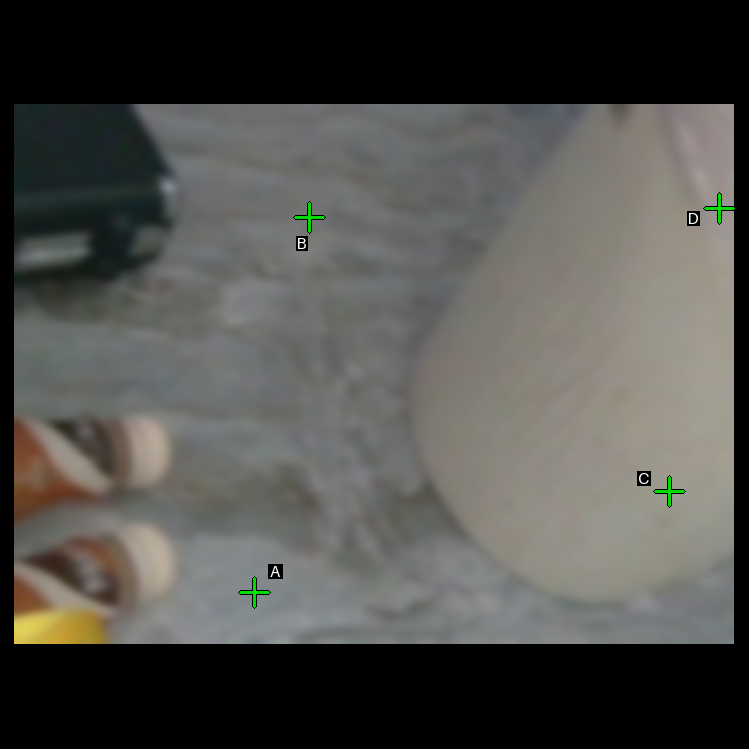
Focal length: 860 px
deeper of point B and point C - point B
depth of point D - 299 mm
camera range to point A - 419 mm
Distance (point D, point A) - 270 mm
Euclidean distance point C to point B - 307 mm
